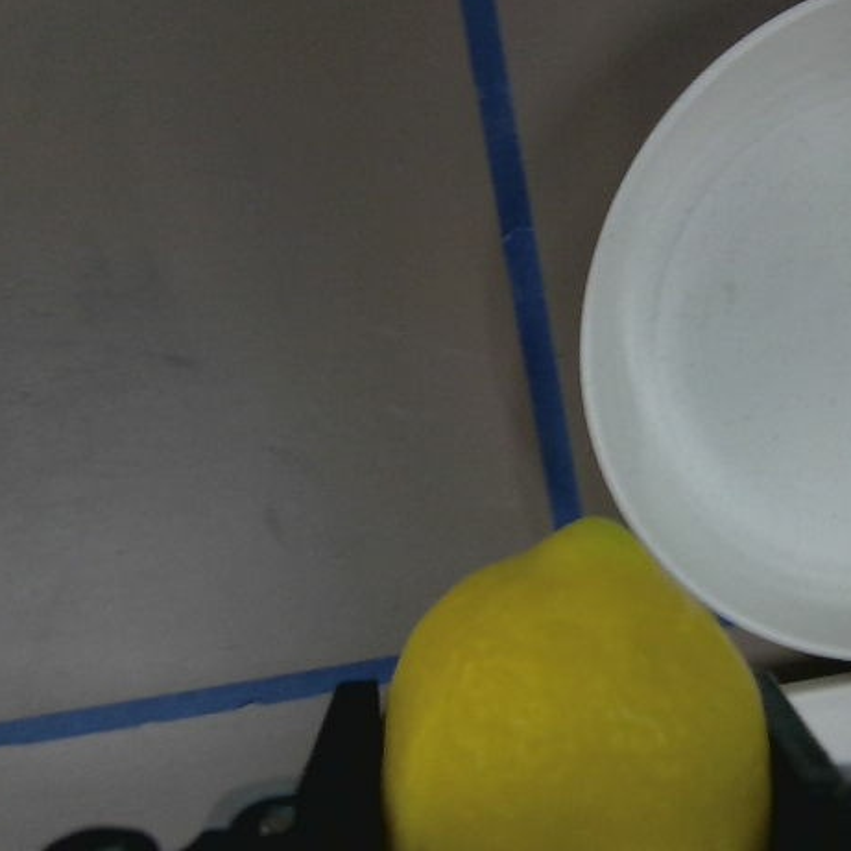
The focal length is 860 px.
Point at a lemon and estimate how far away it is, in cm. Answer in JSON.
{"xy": [576, 707], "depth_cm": 11.2}
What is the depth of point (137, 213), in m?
0.251
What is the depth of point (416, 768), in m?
0.117
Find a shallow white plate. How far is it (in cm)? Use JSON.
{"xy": [829, 314], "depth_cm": 26.2}
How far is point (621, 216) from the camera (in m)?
0.231
